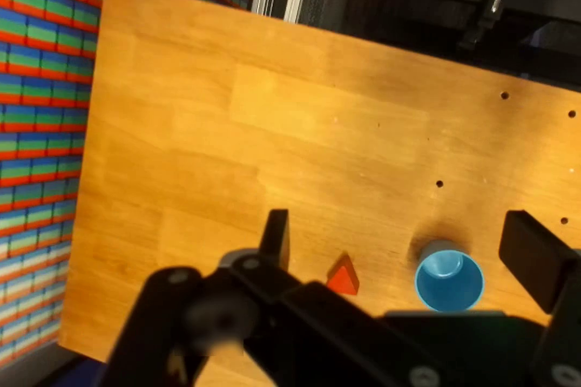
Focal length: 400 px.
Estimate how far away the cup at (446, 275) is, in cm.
47.5
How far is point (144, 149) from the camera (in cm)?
59.9
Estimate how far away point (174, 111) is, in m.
0.58
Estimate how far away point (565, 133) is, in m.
0.48
